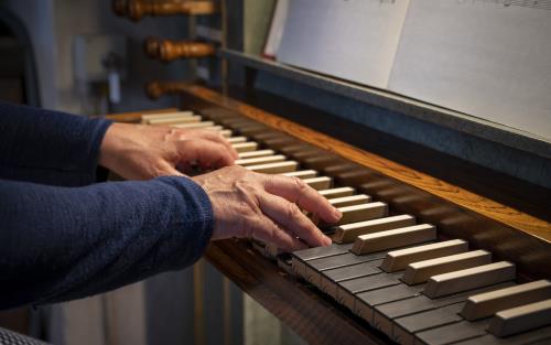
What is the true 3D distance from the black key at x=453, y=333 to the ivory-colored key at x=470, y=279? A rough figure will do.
Roughly 76 millimeters.
